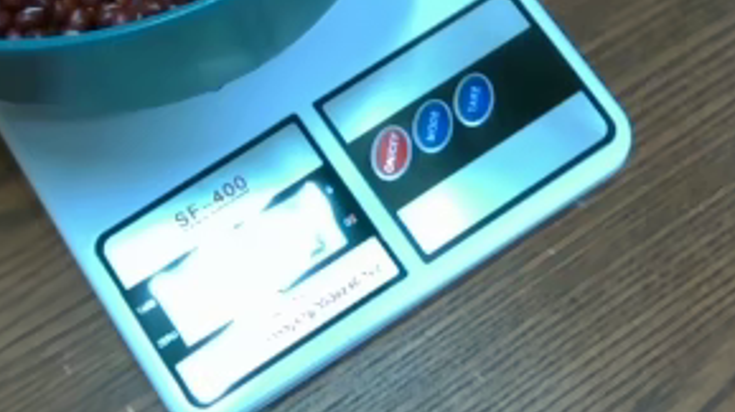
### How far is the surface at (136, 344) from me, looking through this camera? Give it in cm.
Somewhere near 21.5 cm.

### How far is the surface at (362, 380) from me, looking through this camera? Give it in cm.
Somewhere near 23.1 cm.

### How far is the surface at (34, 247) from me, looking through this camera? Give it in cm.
Somewhere near 24.1 cm.

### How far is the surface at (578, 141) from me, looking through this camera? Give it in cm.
Somewhere near 24.2 cm.

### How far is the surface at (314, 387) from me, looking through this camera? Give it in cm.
Somewhere near 22.9 cm.

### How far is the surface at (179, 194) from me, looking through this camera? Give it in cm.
Somewhere near 22.8 cm.

